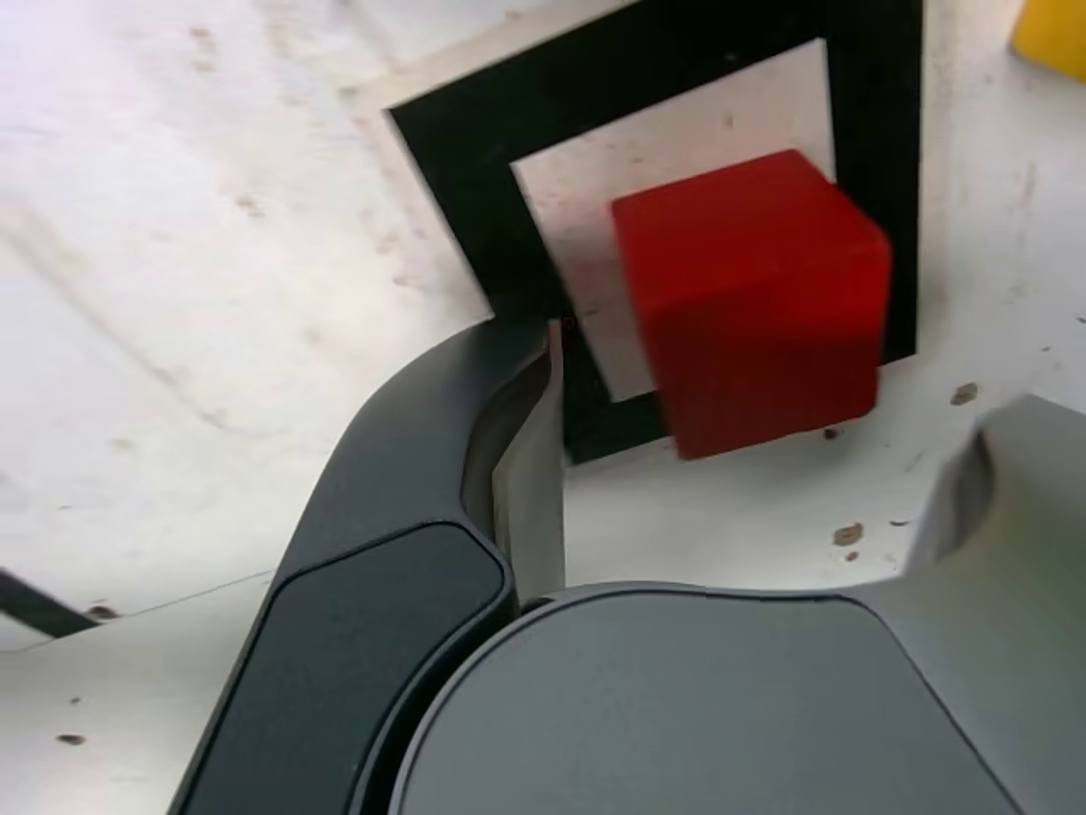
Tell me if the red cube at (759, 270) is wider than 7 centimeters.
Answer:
no
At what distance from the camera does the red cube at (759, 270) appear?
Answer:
around 101 millimeters
